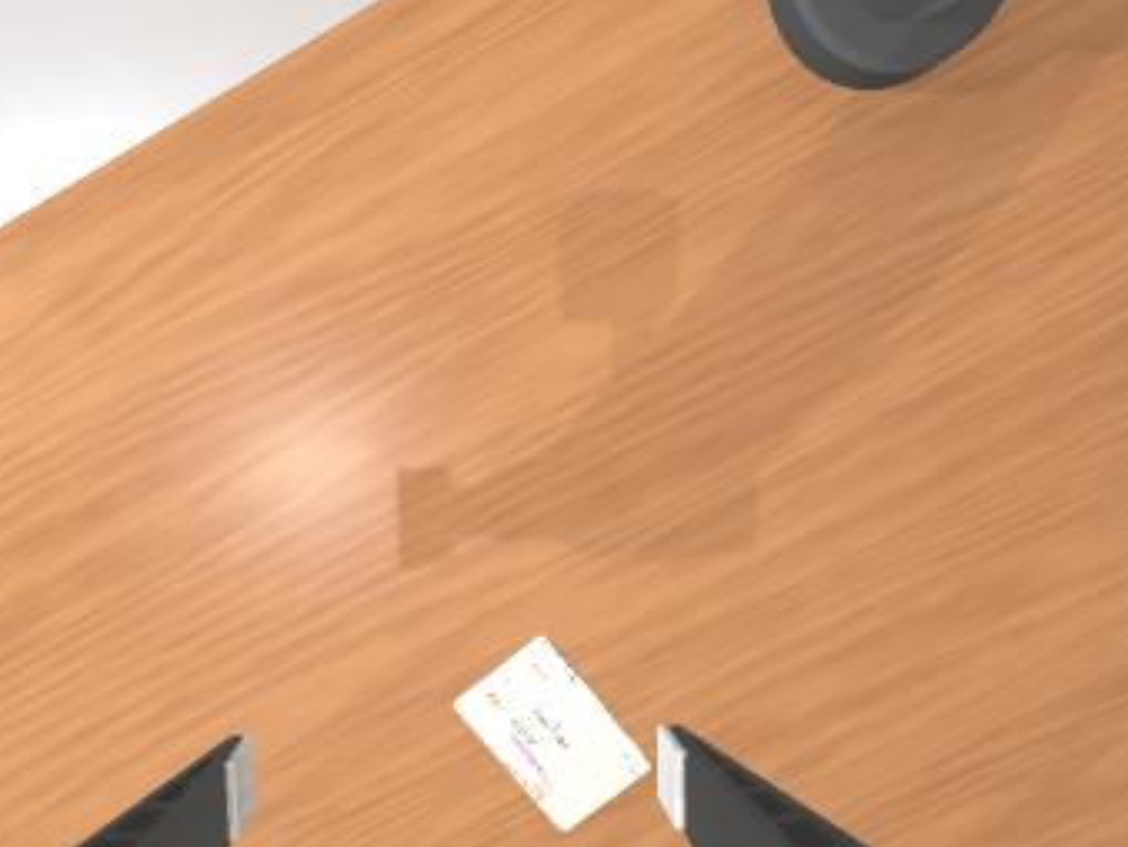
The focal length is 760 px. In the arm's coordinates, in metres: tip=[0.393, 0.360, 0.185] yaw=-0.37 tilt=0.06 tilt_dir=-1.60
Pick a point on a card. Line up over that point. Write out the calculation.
Card: pixel (552, 735)
Where the gripper would land: (443, 578)
Error right in the picture ≈ 0.048 m
Error up in the picture ≈ -0.077 m
Picture right, in the arm's axes = (cos(yaw), sin(yaw)) = (cos(-0.37), sin(-0.37)) = (0.932, -0.362)
Picture up, in the arm's axes = (-sin(yaw), cos(yaw)) = (0.362, 0.932)
Move = error right × picture right + error up × picture up = 0.048 × (0.932, -0.362) + (-0.077) × (0.362, 0.932) = (0.017, -0.089) m
New position = tip + move = (0.393, 0.360) + (0.017, -0.089) = (0.410, 0.271) m
Distance to move = √(0.017² + (-0.089)²) = 0.091 m
Lined up before the move (within 0.02 m)? 0.091 ≥ 0.02, so no
